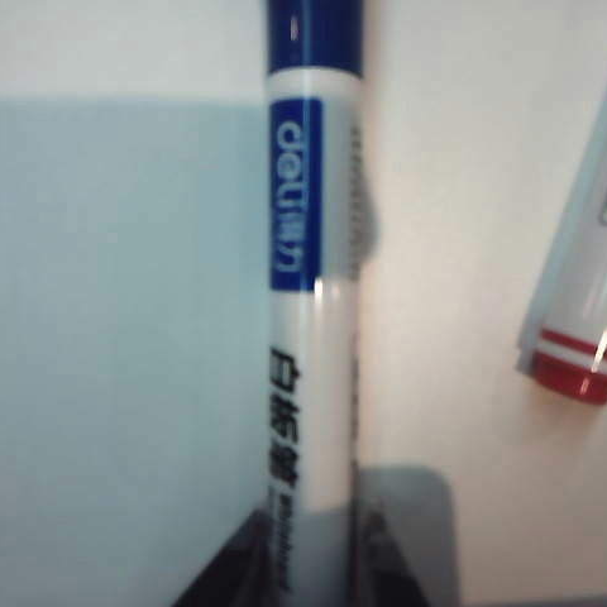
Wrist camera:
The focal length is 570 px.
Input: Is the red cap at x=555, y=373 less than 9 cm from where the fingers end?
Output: yes
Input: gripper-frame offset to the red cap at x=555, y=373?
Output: right 4.0 cm, up 2.2 cm, forward 1.5 cm
